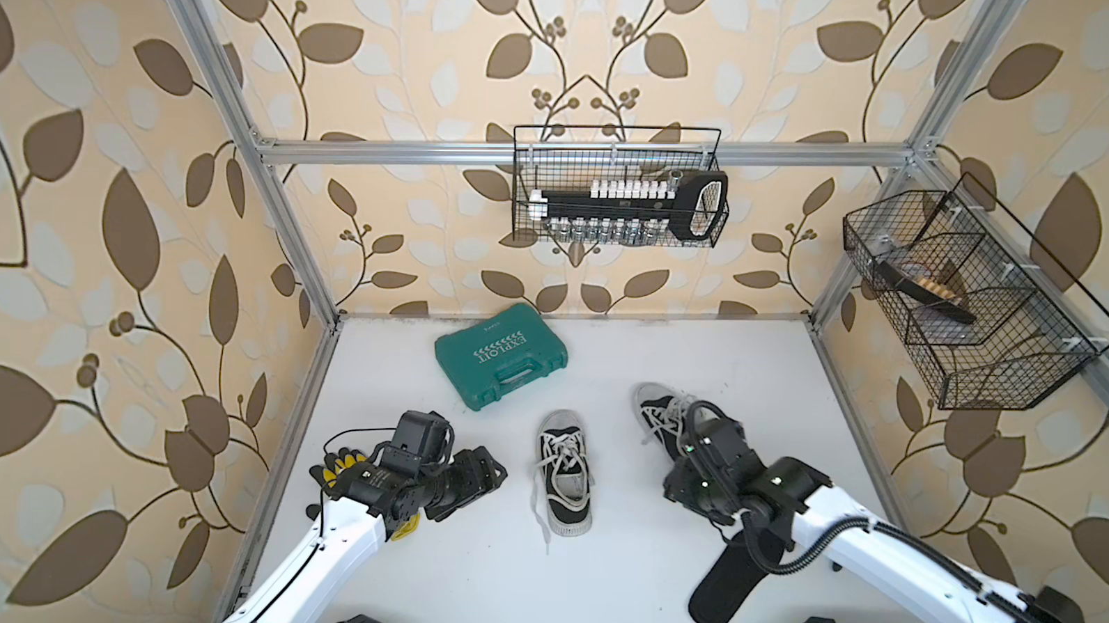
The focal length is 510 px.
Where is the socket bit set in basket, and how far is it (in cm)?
(692, 204), 85.0 cm
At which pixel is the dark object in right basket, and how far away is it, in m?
(884, 273), 0.783 m
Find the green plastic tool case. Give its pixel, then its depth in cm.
(494, 356), 108.9 cm
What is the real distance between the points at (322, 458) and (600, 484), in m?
0.53
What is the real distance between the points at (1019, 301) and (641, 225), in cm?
54.0
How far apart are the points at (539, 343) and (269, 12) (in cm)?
72.7
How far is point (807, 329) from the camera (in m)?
1.22
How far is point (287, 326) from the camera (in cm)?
110.1
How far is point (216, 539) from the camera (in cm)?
84.9
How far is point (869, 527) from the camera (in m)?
0.50
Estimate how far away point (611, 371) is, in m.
1.14
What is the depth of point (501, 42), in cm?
81.2
